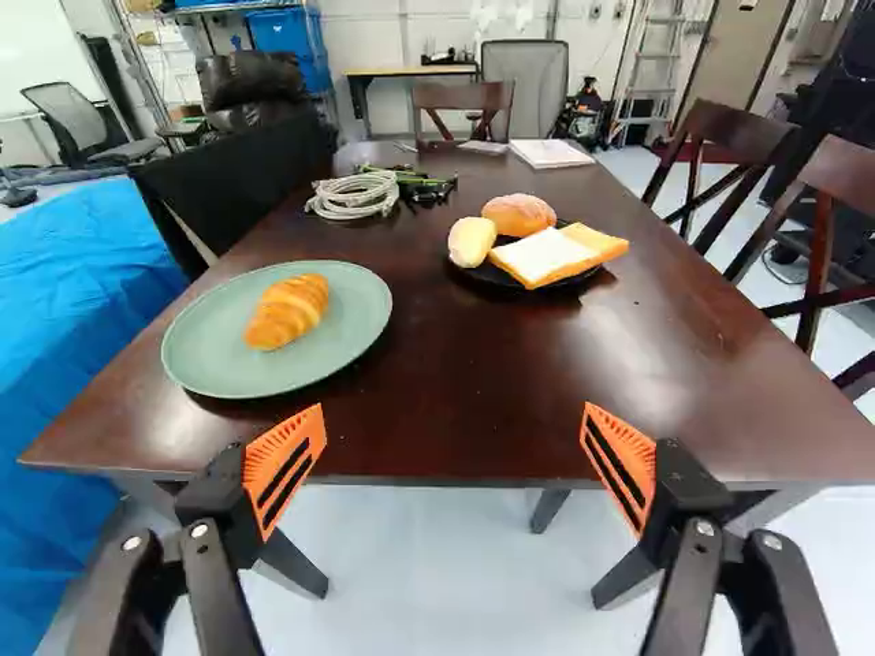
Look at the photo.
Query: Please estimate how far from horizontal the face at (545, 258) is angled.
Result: around 10°
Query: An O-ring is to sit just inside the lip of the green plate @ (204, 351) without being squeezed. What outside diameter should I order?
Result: around 9.3 inches
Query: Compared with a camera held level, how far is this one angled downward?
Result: around 40°
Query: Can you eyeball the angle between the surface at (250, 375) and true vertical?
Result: around 85°
